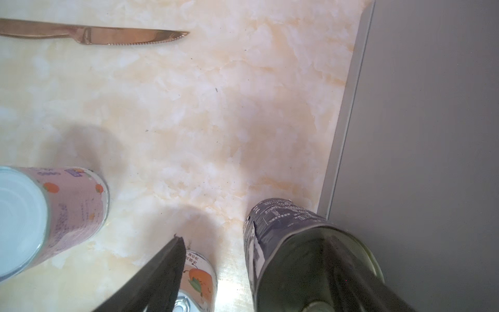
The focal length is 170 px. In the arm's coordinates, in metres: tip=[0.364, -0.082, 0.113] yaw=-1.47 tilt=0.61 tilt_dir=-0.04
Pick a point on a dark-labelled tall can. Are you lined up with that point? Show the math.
Dark-labelled tall can: at (286, 233)
Going straight down, the gripper lands at: (241, 210)
Gap right in the picture ≈ 0.021 m
Gap up in the picture ≈ 0.006 m, after correcting for the viewing angle (in raw pixels, the point is below the landing spot)
Picture right, in the arm's axes = (cos(yaw), sin(yaw)) = (cos(-1.47), sin(-1.47)) = (0.101, -0.995)
Picture up, in the arm's axes = (-sin(yaw), cos(yaw)) = (0.995, 0.101)
Move = gap right · picture right + gap up · picture up = 0.021 · (0.101, -0.995) + 0.006 · (0.995, 0.101) = (0.008, -0.020) m
Target = tip + move = (0.364, -0.082) + (0.008, -0.020) = (0.372, -0.102) m
Distance to move = √(0.008² + (-0.020)²) = 0.022 m
Lined up (within 0.02 m)? 0.022 ≥ 0.02, so no
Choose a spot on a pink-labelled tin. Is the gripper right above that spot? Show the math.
Pink-labelled tin: at (54, 202)
Going straight down, the gripper lands at: (241, 210)
Gap right in the picture ≈ -0.141 m
Gap up in the picture ≈ 0.018 m
Picture right, in the arm's axes = (cos(yaw), sin(yaw)) = (cos(-1.47), sin(-1.47)) = (0.101, -0.995)
Picture up, in the arm's axes = (-sin(yaw), cos(yaw)) = (0.995, 0.101)
Move = gap right · picture right + gap up · picture up = -0.141 · (0.101, -0.995) + 0.018 · (0.995, 0.101) = (0.004, 0.142) m
Target = tip + move = (0.364, -0.082) + (0.004, 0.142) = (0.368, 0.060) m
Distance to move = √(0.004² + 0.142²) = 0.142 m
Lined up (within 0.02 m)? 0.142 ≥ 0.02, so no
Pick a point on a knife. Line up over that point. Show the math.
Knife: at (87, 35)
Going straight down, the gripper lands at: (241, 210)
Gap right in the picture ≈ -0.174 m
Gap up in the picture ≈ 0.181 m
Picture right, in the arm's axes = (cos(yaw), sin(yaw)) = (cos(-1.47), sin(-1.47)) = (0.101, -0.995)
Picture up, in the arm's axes = (-sin(yaw), cos(yaw)) = (0.995, 0.101)
Move = gap right · picture right + gap up · picture up = -0.174 · (0.101, -0.995) + 0.181 · (0.995, 0.101) = (0.163, 0.191) m
Target = tip + move = (0.364, -0.082) + (0.163, 0.191) = (0.527, 0.109) m
Distance to move = √(0.163² + 0.191²) = 0.251 m
Already lined up (within 0.02 m)? 0.251 ≥ 0.02, so no
